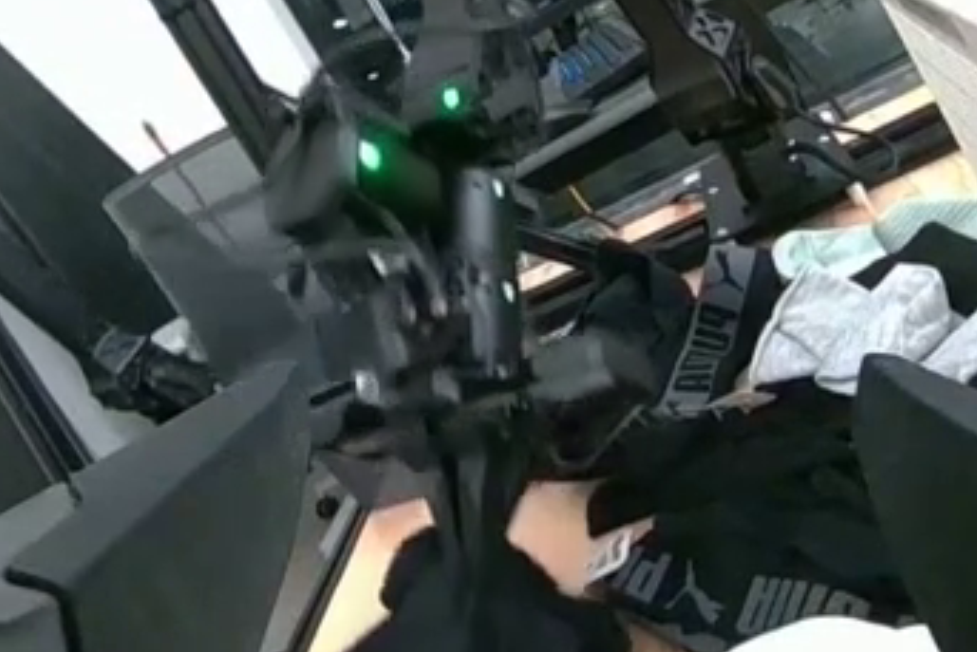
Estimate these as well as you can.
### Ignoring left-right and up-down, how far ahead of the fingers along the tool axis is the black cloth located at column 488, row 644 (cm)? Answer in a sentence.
Projected onto the approach axis, the distance from the fingertips to the black cloth located at column 488, row 644 comes to 21.8 centimeters.

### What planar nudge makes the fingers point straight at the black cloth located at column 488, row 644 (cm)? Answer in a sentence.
To center the black cloth located at column 488, row 644 on the tool axis, the gripper moves 2.1 centimeters to the left and 25.3 centimeters down.

